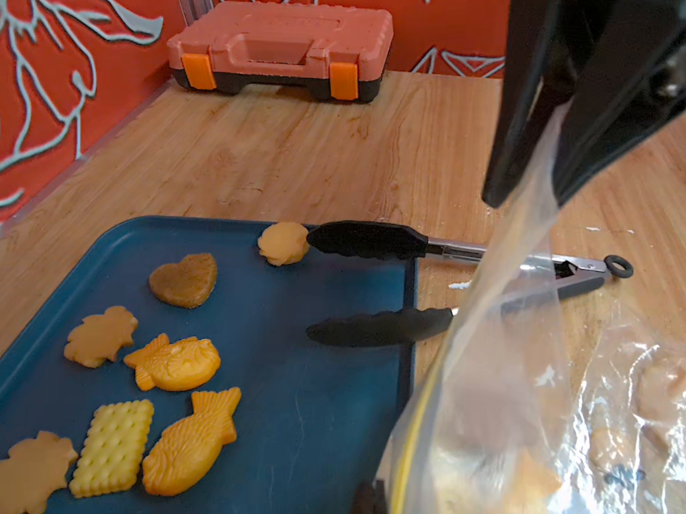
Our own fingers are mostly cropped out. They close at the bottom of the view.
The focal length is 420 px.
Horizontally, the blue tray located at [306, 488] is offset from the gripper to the left.
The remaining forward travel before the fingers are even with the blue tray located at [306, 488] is 92 mm.
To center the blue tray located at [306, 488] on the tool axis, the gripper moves 48 mm to the left and 118 mm down.
